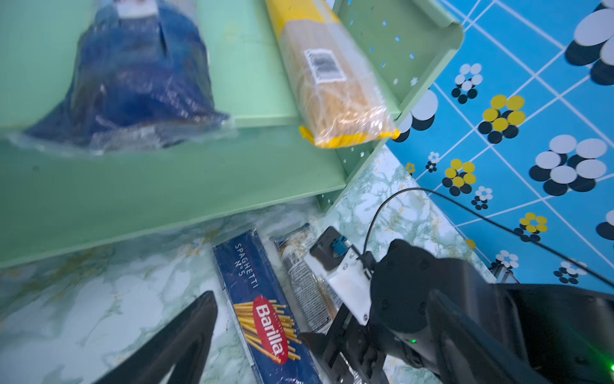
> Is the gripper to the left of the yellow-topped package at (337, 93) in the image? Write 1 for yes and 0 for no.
1
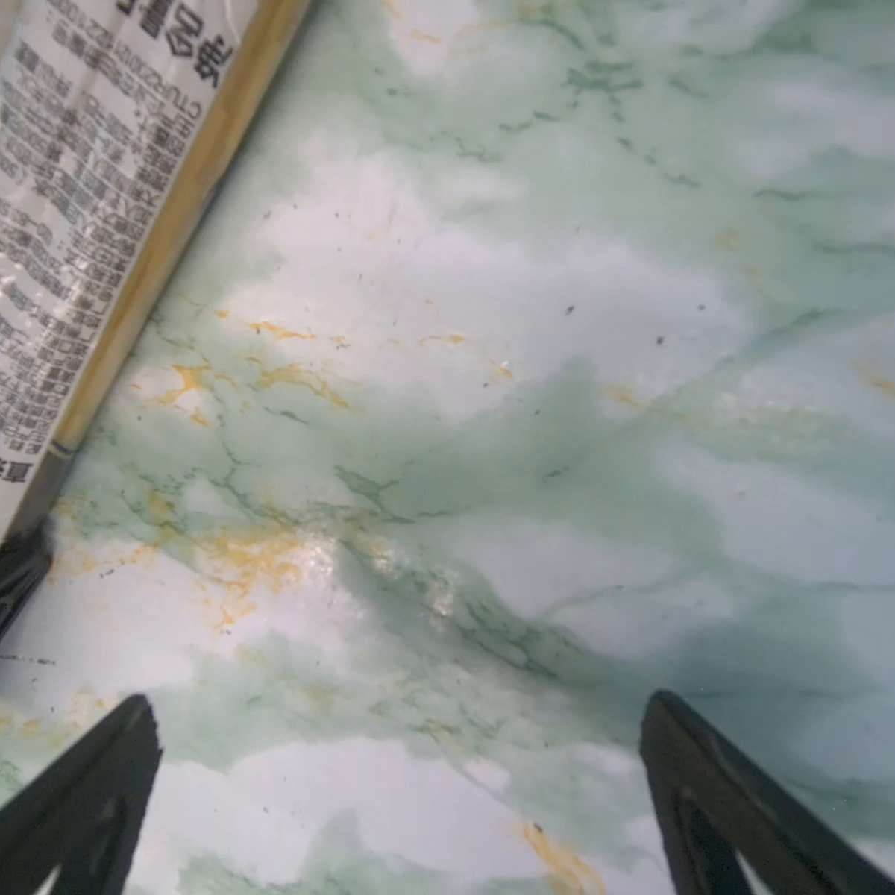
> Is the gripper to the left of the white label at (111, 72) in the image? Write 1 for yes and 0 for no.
0
